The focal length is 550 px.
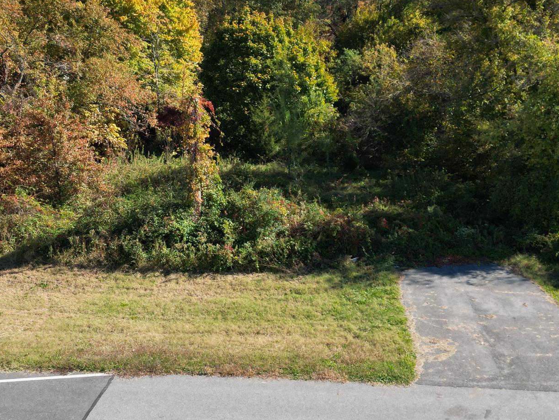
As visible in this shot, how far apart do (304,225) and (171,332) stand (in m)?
4.65

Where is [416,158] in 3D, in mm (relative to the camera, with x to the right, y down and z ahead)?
(4735, -1768, 19099)

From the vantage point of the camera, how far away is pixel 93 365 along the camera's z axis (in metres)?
7.71

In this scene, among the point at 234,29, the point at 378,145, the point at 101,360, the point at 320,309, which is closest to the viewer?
the point at 101,360

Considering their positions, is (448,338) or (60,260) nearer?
(448,338)

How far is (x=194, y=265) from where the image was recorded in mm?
12030

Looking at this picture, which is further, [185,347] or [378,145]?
[378,145]

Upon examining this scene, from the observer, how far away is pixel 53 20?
1896cm

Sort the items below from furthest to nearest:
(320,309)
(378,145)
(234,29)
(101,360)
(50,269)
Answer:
(234,29), (378,145), (50,269), (320,309), (101,360)

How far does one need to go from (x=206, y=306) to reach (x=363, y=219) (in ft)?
16.6

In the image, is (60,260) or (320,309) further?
(60,260)

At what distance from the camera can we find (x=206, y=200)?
13.1 metres

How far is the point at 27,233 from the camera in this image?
13266 millimetres

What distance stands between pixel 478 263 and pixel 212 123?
742 cm

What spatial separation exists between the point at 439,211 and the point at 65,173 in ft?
33.2

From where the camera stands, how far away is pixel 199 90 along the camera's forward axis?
51.6 ft

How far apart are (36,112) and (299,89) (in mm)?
8357

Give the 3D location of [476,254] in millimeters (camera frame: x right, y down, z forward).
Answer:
(4514, 1017, 12685)

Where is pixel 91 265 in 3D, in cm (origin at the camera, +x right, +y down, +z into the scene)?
(-419, 122, 1230)

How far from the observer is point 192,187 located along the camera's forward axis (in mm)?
12918

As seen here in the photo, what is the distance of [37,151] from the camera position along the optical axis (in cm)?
1540

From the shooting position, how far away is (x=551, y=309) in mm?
9838

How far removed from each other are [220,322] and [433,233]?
6.29 meters
